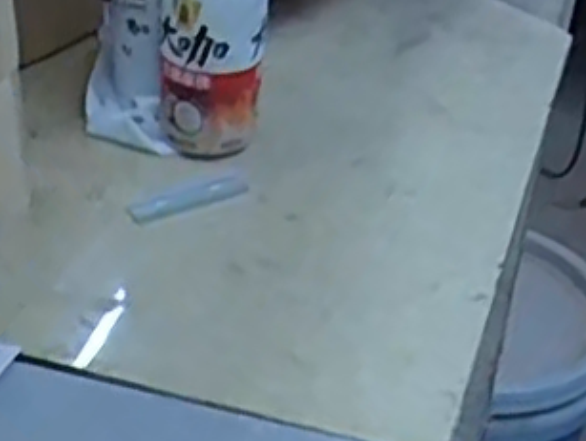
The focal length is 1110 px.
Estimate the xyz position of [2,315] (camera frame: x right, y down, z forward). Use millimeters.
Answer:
(-161, 53, 626)

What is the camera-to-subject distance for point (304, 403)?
0.574 metres

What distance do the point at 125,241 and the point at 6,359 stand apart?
11.8 cm

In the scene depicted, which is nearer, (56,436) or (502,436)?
(56,436)

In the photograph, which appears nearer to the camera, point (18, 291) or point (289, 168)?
point (18, 291)

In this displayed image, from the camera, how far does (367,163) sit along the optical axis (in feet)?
2.513

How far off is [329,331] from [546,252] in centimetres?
64.2

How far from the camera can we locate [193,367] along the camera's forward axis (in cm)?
59.0

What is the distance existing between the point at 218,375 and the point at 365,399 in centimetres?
7.8

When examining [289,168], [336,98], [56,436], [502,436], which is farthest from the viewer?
[502,436]

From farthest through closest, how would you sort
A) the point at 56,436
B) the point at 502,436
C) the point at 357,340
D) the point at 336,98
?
1. the point at 502,436
2. the point at 336,98
3. the point at 357,340
4. the point at 56,436

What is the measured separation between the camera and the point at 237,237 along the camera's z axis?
68.5cm

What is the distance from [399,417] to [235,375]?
89 millimetres

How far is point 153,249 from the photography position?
26.70 inches

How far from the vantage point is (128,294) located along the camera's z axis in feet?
2.090

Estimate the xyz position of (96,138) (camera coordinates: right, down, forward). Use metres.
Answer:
(-0.137, -0.057, 0.776)

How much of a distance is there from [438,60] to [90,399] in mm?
465

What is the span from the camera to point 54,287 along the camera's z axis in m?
0.649

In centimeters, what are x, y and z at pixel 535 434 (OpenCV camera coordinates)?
(23.1, 20.3, 106.3)

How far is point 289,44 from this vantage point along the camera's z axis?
89.6 cm

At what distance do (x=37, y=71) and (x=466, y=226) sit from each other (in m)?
0.362

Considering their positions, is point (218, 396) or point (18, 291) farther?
point (18, 291)

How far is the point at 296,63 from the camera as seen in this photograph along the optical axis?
87.3cm
